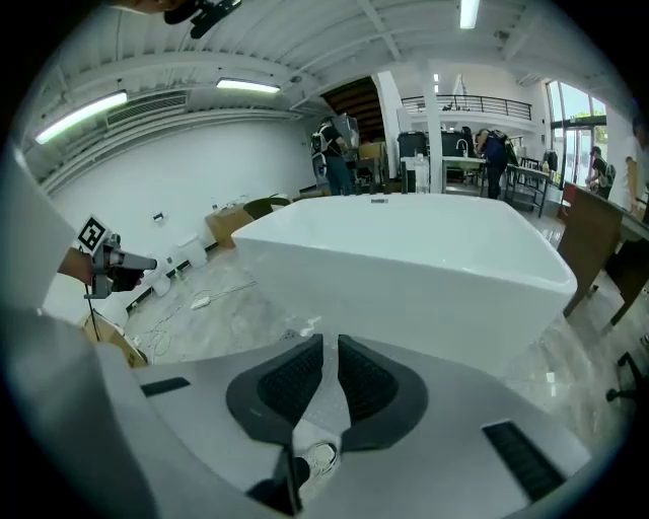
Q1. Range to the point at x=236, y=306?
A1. Roughly 1.16 m

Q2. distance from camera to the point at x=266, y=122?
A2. Roughly 2.94 m

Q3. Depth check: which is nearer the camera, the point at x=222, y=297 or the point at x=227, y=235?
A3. The point at x=222, y=297

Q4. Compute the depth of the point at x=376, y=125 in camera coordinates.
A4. Roughly 3.30 m

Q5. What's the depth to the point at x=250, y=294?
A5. Roughly 1.25 m

